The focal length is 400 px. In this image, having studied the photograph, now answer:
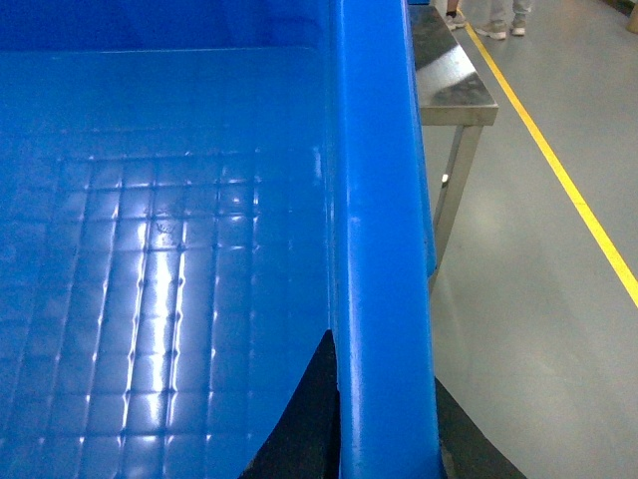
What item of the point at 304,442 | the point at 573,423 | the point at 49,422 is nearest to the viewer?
the point at 304,442

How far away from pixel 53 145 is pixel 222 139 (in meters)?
0.114

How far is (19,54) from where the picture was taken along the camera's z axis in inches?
11.13

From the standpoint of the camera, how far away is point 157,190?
25.3 cm

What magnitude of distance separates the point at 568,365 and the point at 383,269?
1407 millimetres

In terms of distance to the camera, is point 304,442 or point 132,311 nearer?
point 304,442

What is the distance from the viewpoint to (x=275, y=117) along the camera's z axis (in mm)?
267

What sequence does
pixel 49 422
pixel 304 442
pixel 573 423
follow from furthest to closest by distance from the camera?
1. pixel 573 423
2. pixel 49 422
3. pixel 304 442

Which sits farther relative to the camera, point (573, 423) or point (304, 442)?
point (573, 423)

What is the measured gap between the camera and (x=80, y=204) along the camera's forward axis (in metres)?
0.251

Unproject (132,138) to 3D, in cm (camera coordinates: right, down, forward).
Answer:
(-13.1, -7.3, 26.4)

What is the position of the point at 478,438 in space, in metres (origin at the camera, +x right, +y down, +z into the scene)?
(0.024, 0.030, 0.062)

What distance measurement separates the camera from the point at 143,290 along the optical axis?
0.767ft

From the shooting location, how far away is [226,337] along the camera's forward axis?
0.224 m

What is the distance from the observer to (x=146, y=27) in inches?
10.78

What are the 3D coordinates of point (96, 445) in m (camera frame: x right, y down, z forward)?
(-0.121, 0.104, 0.206)

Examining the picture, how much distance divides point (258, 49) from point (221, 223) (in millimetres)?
132

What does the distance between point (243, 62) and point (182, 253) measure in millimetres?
143

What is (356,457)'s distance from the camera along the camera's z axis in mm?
64

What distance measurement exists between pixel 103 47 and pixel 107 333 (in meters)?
0.203

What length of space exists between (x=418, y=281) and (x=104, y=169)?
0.254m

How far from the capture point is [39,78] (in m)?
0.277

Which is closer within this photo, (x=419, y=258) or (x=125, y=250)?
(x=419, y=258)
